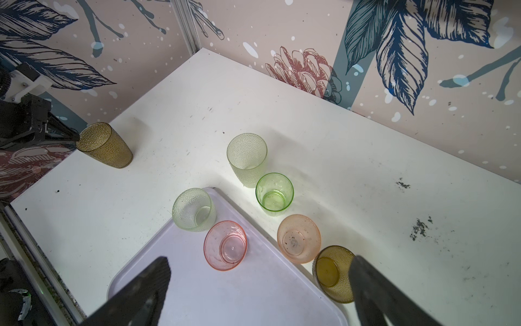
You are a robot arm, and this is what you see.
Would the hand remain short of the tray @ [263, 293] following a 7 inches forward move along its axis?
No
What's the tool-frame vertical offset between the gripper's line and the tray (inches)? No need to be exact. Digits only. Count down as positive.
+11
